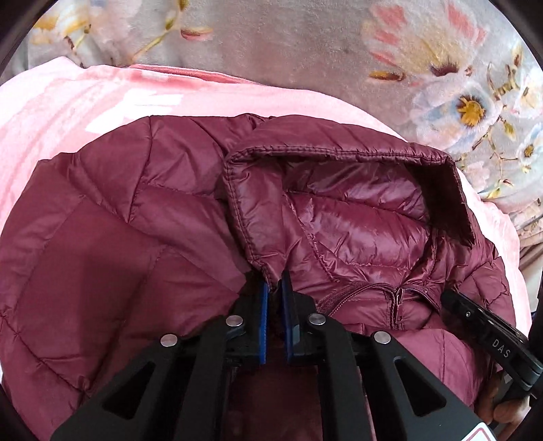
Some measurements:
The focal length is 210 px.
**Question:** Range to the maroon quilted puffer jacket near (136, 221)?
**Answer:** 0.105 meters

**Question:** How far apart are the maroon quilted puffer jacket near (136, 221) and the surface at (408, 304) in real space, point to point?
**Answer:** 0.199 meters

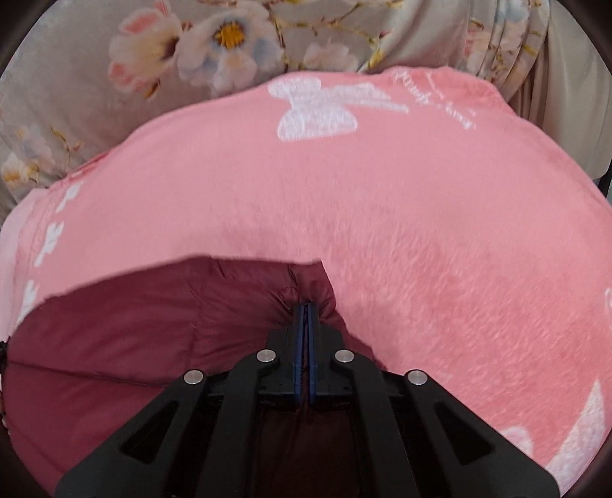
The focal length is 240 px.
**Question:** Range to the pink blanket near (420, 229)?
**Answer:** 0.162 meters

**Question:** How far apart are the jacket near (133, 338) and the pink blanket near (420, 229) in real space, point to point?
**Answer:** 0.229 meters

